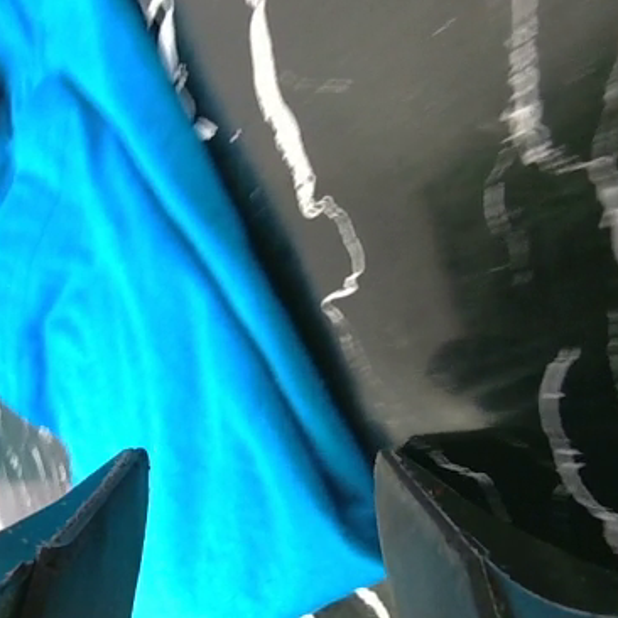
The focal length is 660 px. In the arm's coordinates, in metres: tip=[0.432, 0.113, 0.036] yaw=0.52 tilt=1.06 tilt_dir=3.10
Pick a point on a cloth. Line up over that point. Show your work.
Cloth: pixel (135, 330)
Where the gripper would land: (329, 441)
Gap right in the image ≈ -0.077 m
Gap up in the image ≈ 0.011 m
Image right, in the arm's axes = (cos(yaw), sin(yaw)) = (cos(0.52), sin(0.52)) = (0.868, 0.497)
Image up, in the arm's axes = (-sin(yaw), cos(yaw)) = (-0.497, 0.868)
Move = gap right × image right + gap up × image up = -0.077 × (0.868, 0.497) + 0.011 × (-0.497, 0.868) = (-0.072, -0.029) m
Goal = tip + move = (0.432, 0.113) + (-0.072, -0.029) = (0.360, 0.084) m
Distance to move = √((-0.072)² + (-0.029)²) = 0.078 m
Lined up before the move (within 0.02 m)? 0.078 ≥ 0.02, so no
